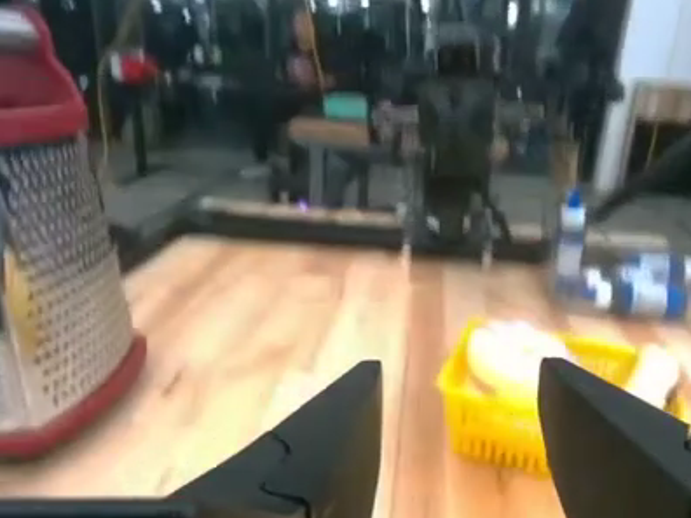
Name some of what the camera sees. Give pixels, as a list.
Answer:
- yellow basket (526, 393)

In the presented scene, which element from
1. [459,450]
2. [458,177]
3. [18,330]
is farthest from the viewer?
[458,177]

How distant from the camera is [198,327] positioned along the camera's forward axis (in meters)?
0.551

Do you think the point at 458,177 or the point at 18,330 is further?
the point at 458,177

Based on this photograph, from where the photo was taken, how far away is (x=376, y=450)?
0.091 meters

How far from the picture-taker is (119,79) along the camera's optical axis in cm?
437.0

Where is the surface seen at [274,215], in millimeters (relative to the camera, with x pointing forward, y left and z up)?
(858, 101, 64)

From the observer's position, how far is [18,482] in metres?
0.351

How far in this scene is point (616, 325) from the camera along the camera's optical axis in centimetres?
56.9

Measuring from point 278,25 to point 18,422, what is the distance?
158.75 inches

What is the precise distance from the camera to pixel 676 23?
3.698m

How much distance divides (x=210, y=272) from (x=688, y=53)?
4.248 metres

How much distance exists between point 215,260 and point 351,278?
0.172 metres

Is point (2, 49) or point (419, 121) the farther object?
point (419, 121)

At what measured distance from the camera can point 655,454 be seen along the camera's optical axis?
0.062m

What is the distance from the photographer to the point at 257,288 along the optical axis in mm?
644

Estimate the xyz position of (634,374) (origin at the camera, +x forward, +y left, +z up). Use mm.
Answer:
(329, -180, -71)

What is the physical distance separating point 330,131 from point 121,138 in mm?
3006
